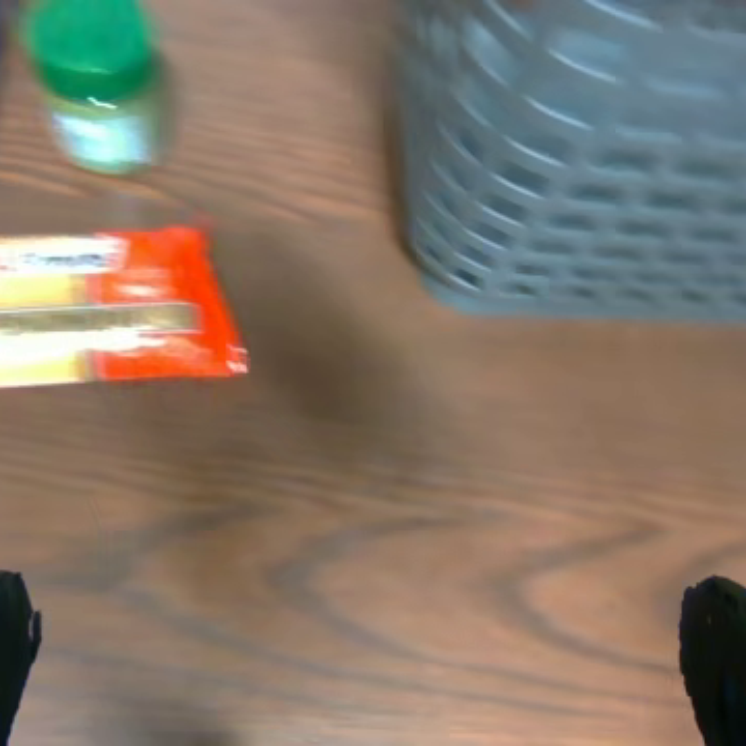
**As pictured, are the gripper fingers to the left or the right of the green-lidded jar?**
right

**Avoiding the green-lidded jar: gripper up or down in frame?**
down

